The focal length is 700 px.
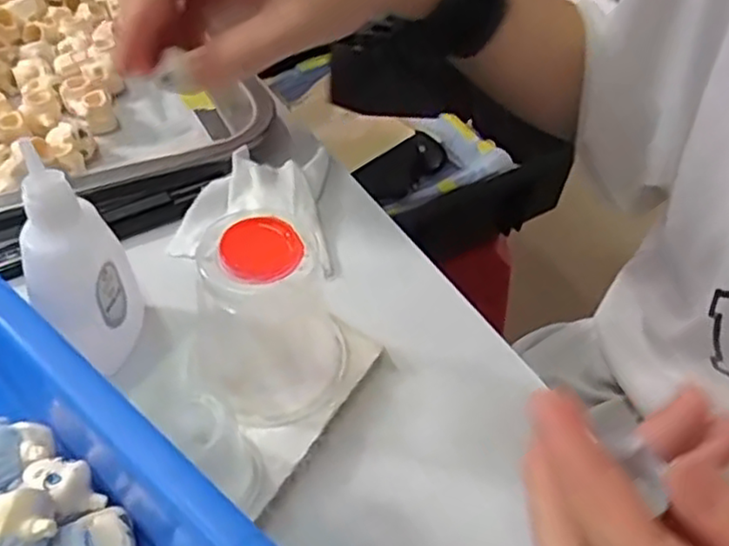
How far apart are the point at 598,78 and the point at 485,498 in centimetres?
23.3

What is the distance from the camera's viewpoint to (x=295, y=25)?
0.919ft

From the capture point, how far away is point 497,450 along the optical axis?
0.255 metres

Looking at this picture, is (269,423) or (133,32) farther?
(133,32)

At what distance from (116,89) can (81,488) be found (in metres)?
0.255

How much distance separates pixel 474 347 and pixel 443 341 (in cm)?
1.3

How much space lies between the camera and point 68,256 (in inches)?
9.37

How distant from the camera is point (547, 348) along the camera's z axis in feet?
1.524

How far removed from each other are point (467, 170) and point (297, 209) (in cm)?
36.0

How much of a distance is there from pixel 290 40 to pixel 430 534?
195 mm

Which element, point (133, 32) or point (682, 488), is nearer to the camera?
point (682, 488)

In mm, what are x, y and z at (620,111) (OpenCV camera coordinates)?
(136, -86, 370)

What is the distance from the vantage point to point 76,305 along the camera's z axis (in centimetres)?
24.6

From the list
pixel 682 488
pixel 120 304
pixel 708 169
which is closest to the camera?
pixel 682 488

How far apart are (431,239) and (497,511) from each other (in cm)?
37.6

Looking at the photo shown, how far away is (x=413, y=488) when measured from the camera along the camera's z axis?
245 millimetres

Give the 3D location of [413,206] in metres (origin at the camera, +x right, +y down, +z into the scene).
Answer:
(0.044, -0.060, 0.626)

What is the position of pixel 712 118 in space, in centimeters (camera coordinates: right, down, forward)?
(14.3, -6.3, 28.7)

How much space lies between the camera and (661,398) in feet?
1.195

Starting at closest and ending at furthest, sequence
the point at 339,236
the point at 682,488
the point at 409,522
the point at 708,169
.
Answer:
the point at 682,488, the point at 409,522, the point at 708,169, the point at 339,236

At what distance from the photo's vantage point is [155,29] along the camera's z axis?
0.283 m

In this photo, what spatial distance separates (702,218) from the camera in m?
0.306

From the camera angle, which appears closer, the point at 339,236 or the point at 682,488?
the point at 682,488
